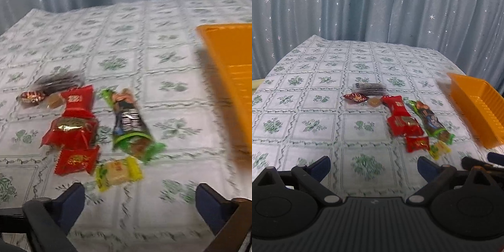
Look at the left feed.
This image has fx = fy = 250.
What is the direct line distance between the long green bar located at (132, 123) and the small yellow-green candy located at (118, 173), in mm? 66 millimeters
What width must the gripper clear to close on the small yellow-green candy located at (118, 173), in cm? 2.5 centimeters
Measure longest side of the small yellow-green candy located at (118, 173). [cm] 4.8 centimeters
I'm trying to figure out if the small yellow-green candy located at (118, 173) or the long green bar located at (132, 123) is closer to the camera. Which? The small yellow-green candy
